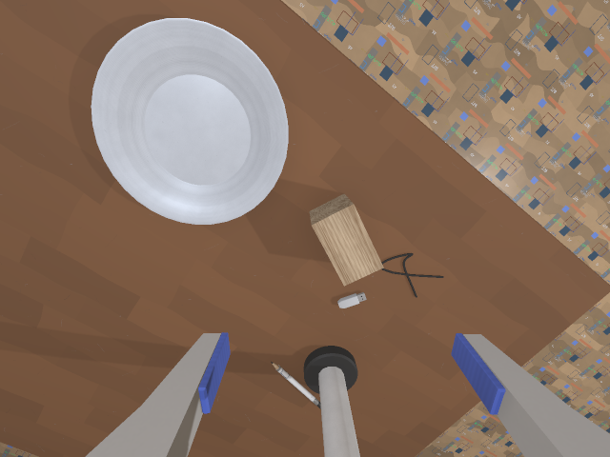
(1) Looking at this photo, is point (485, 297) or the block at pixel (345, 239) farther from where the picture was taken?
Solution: Point (485, 297)
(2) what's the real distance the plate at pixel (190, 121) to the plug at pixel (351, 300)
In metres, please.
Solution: 0.333 metres
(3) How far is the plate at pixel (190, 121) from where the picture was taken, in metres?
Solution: 0.329 metres
